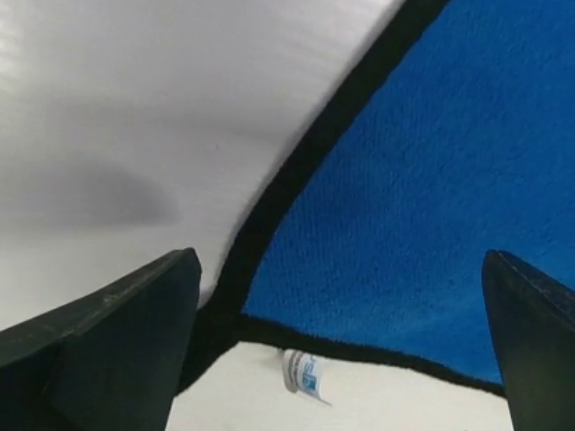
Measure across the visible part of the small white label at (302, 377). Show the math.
Actual size ≈ 1.4 cm
Edges: (285, 382), (319, 374)
Apparent size = sqrt((319 - 285)^2 + (382 - 374)^2) = 35 px
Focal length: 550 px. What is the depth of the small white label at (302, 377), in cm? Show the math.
Depth = focal length * actual size / apparent size = 550 * 1.4 / 35 = 22.0 cm
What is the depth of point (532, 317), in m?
0.112
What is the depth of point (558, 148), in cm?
19.5
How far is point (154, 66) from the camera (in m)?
0.138
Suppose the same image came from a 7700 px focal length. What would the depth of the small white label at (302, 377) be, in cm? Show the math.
Depth = focal length * actual size / apparent size = 7700 * 1.4 / 35 = 308.0 cm
